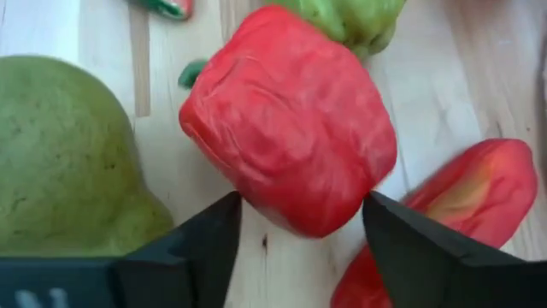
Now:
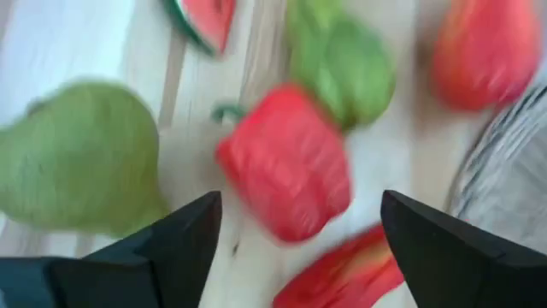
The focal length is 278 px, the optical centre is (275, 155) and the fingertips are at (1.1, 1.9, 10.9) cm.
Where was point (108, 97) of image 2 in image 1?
[28, 68]
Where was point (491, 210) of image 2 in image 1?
out of view
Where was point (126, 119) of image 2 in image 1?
[57, 86]
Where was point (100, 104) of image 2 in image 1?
[16, 75]
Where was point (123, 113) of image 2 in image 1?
[53, 82]
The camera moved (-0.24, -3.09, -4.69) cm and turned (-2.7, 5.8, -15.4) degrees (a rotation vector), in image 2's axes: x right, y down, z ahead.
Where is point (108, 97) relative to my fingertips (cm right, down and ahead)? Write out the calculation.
Match in image 1: (28, 68)
Lens distortion: small
With the camera's turn undone = (28, 68) rotated by (2.7, -5.8, 15.4) degrees = (6, -31)
Shift in y = -31 - 97 = -128 px
Pixels from centre = -31 - 155 = -186 px
Depth = (focal length * move down - pixels from centre * move ahead) / shift = (278 * (-3.09) - (-186) * (-4.69)) / (-128) = (-859.02 - 872.34) / (-128) = -1731.36 / (-128) = 13.5 cm
Right of the camera = (x - centre x) * depth / focal length = (108 - 275) * 13.5 / 278 = -8.1 cm
Down from the camera = (y - centre y) * depth / focal length = (97 - 155) * 13.5 / 278 = -2.8 cm
Offset = (right, down, depth) - fingertips = (-8.1, -2.8, 13.5) - (1.1, 1.9, 10.9) = (-9.2, -4.7, 2.6) cm
Between the fingers? no
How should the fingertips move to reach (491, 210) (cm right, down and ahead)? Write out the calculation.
Match in image 1: out of view, so can't triangulate
Depth ≈ 20.0 cm
Right of the camera ≈ 15.7 cm
Down from the camera ≈ 4.1 cm
Offset = (right, down, depth) - fingertips = (15.7, 4.1, 20.0) - (1.1, 1.9, 10.9) = (14.6, 2.2, 9.1) cm
Between the fingers? no
